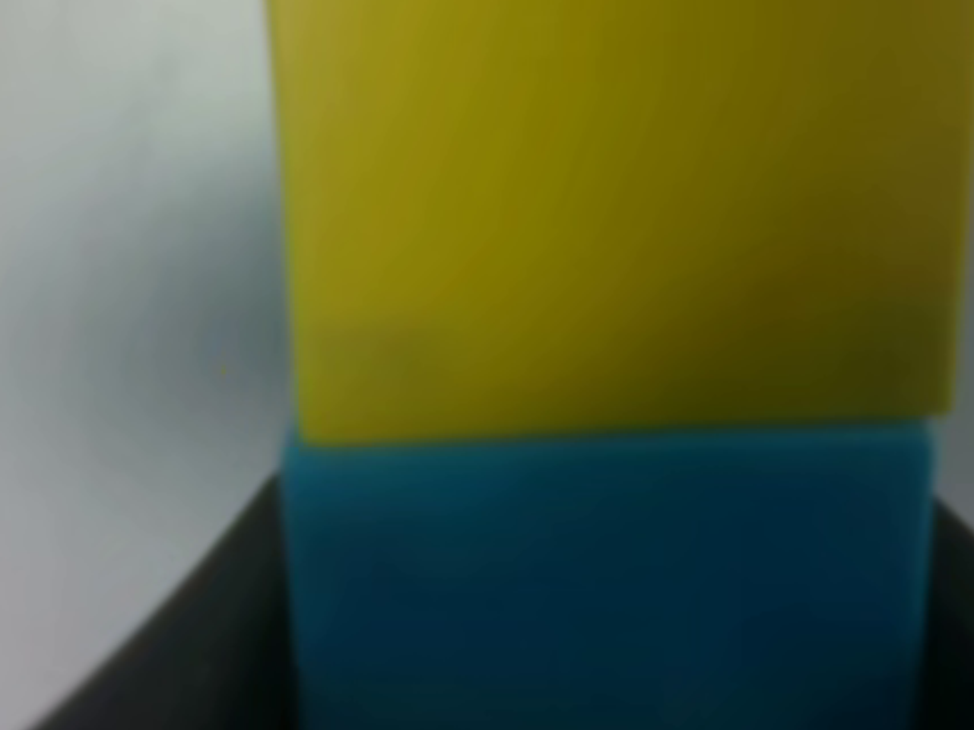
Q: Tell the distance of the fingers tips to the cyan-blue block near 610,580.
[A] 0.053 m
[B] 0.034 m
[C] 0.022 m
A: C
